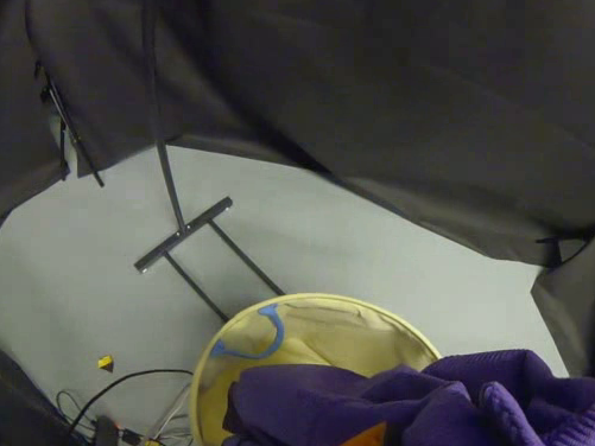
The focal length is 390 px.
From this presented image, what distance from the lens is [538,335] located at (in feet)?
2.647

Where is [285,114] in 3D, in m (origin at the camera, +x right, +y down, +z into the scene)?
(-0.037, -0.273, 0.823)

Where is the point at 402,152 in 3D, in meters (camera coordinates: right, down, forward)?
(0.219, -0.176, 0.786)

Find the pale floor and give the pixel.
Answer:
(56, 282)

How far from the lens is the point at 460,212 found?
2.837 ft

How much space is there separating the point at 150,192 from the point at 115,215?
10.9 cm

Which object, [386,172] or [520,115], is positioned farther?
[386,172]

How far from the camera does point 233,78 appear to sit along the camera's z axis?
0.766 meters

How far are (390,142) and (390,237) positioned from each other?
0.301 m

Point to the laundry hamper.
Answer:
[208, 376]

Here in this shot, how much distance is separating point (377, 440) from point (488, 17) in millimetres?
637

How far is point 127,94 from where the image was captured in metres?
0.747

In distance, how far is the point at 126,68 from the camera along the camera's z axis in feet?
2.198

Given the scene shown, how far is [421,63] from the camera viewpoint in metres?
0.589

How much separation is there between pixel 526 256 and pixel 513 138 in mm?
429

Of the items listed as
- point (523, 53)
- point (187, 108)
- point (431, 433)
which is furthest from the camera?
point (187, 108)

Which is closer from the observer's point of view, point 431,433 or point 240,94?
point 431,433

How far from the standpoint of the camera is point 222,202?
36.26 inches

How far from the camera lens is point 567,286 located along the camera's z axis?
0.733 meters
